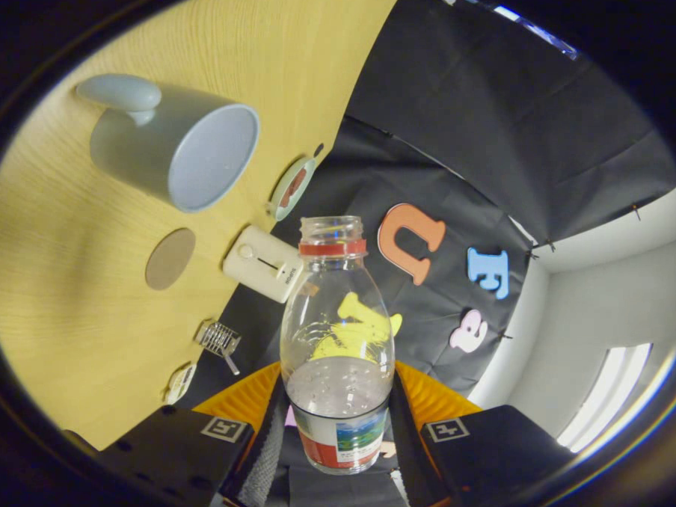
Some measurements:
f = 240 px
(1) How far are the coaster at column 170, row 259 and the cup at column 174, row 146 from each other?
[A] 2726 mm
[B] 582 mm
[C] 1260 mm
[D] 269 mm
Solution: [D]
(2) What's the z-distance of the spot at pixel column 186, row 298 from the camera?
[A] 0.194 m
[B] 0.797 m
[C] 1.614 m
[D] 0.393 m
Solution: [D]
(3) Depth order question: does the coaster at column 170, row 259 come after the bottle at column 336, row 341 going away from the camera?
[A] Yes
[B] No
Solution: [A]
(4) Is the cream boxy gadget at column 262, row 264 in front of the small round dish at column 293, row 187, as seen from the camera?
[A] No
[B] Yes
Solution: [B]
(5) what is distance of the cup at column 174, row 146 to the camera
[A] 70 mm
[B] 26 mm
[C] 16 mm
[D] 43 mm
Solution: [A]
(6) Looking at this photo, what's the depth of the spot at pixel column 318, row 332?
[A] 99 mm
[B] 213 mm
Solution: [A]
